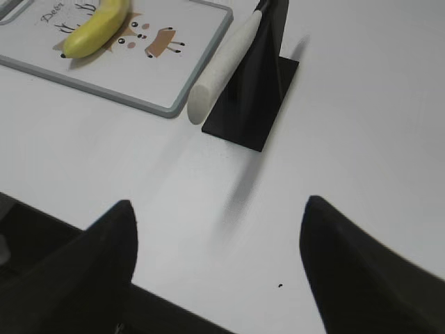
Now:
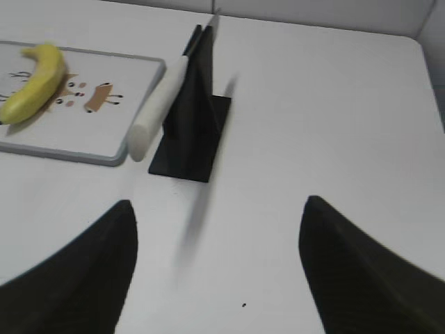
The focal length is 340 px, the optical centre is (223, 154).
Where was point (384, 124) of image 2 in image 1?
out of view
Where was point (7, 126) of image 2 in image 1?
[70, 60]
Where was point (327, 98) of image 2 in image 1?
[410, 76]
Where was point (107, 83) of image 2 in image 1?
[170, 28]
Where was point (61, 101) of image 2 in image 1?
[123, 41]
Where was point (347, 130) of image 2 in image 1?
[427, 117]
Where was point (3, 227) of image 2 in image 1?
[57, 162]
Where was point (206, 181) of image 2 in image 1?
[260, 150]
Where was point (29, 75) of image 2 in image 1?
[94, 9]
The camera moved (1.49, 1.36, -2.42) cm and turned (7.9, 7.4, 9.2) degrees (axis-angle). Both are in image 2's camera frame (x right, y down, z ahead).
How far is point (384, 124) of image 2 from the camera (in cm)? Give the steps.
Same point in image 1: out of view, so can't triangulate
Depth by eye: about 49.0 cm
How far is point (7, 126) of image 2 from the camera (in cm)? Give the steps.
Same point in image 1: (70, 60)
Lens distortion: small
Without the rotation = (70, 60) rotated by (-7.9, -7.4, -9.2) degrees = (8, 134)
Shift in y = 134 - 126 = 8 px, too small to triangulate
Depth by eye: about 47.1 cm
